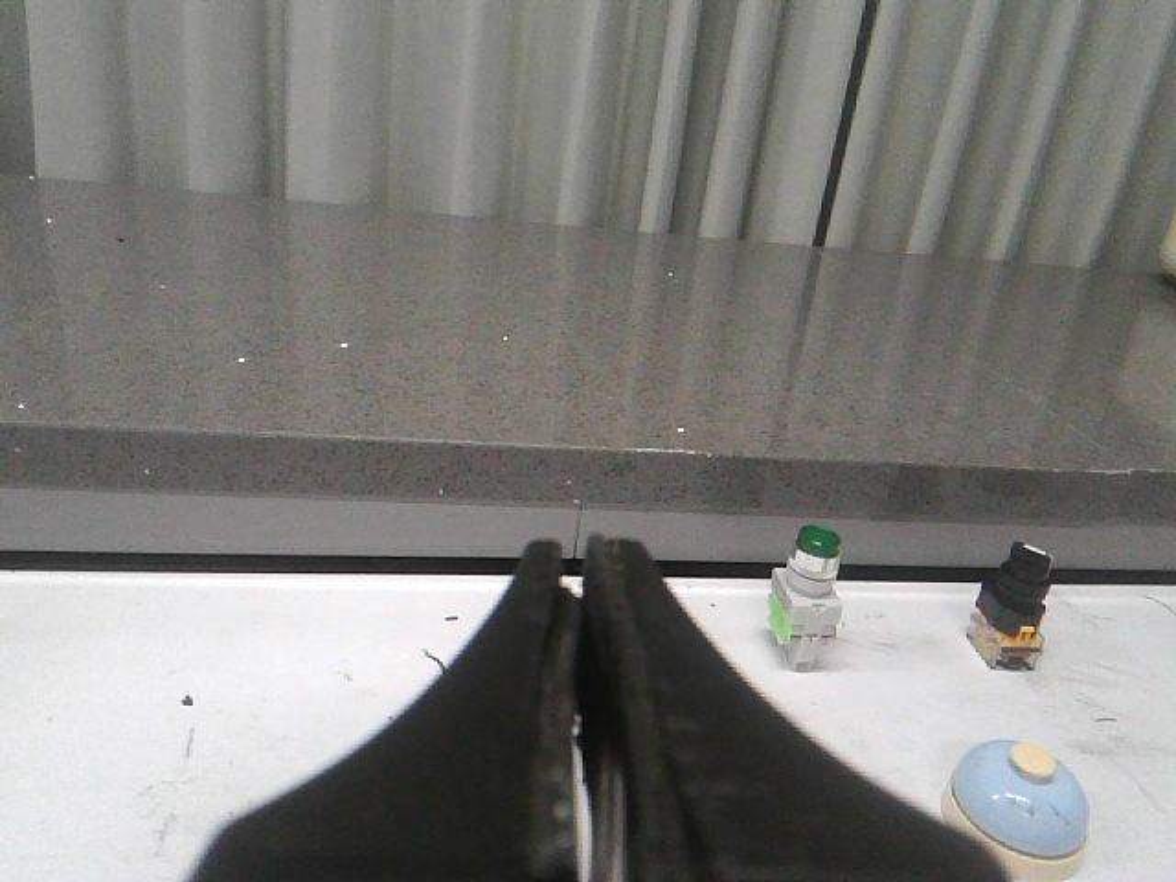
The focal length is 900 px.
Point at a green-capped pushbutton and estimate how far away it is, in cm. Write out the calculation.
Pixel: (818, 541)
Opposite edges: (797, 536), (840, 546)
Size in the image = sqrt((840 - 797)**2 + (546 - 536)**2) = 44 px
Actual size ~ 2.4 cm
Depth = focal length * actual size / size in the image = 900 * 2.4 / 44 = 49.1 cm
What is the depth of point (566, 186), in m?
1.13
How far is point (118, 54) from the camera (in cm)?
103.6
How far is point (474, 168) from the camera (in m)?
1.11
